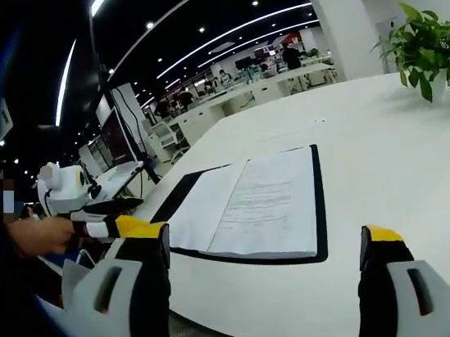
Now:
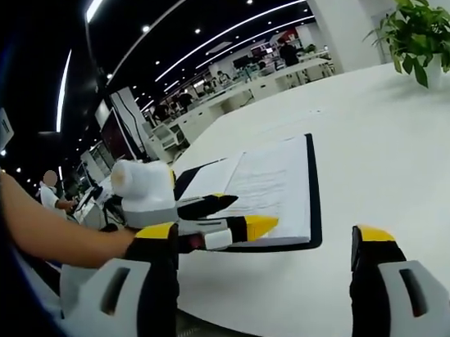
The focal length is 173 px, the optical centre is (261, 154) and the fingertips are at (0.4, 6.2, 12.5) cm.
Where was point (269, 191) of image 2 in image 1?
[274, 203]
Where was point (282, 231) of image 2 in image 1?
[289, 245]
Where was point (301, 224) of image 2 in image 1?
[308, 239]
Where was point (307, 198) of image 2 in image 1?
[313, 211]
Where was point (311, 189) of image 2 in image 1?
[317, 202]
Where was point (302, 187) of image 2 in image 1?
[308, 200]
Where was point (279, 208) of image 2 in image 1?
[285, 222]
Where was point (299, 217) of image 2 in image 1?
[306, 232]
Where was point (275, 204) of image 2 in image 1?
[282, 217]
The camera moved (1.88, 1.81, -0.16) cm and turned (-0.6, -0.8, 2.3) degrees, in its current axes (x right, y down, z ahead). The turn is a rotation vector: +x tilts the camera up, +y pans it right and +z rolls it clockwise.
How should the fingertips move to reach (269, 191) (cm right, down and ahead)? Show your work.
In image 1: (274, 203)
Lens distortion: small
With the camera's turn undone = (274, 203) rotated by (0.6, 0.8, -2.3) degrees = (278, 200)
Shift in x = 278 - 269 = 9 px, too small to triangulate
Depth ≈ 31.2 cm
Right of the camera ≈ 1.4 cm
Down from the camera ≈ 6.9 cm
From the fingertips = (right, down, depth) - fingertips = (1.4, 6.9, 31.2) - (0.4, 6.2, 12.5) = (1.0, 0.7, 18.7) cm
Would closing now pinch that exact spot? no
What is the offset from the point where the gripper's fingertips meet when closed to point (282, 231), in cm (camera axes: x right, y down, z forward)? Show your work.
In image 1: (289, 245)
Lens distortion: too large to triangulate
Depth ≈ 22.4 cm
Right of the camera ≈ 2.9 cm
Down from the camera ≈ 10.8 cm
From the fingertips = (right, down, depth) - fingertips = (2.9, 10.8, 22.4) - (0.4, 6.2, 12.5) = (2.5, 4.6, 9.9) cm
Would closing now pinch that exact spot? no
